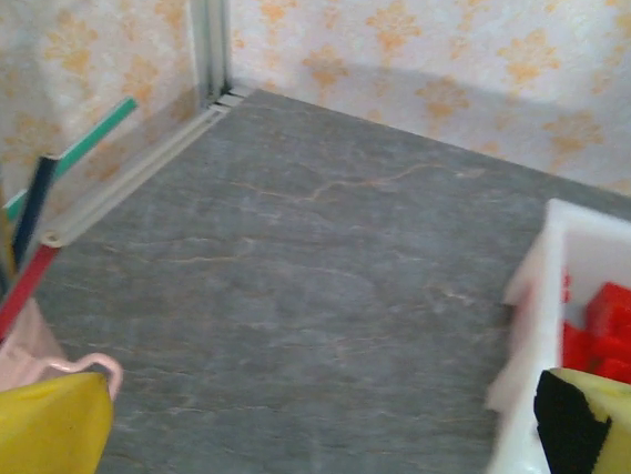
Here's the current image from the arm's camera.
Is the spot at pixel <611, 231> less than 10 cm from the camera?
no
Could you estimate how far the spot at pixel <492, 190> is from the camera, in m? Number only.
0.433
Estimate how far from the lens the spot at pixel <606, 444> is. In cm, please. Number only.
7.2
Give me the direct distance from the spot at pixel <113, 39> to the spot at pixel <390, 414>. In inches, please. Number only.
16.0
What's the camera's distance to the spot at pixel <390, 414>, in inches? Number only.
10.3
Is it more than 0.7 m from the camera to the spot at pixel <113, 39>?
no
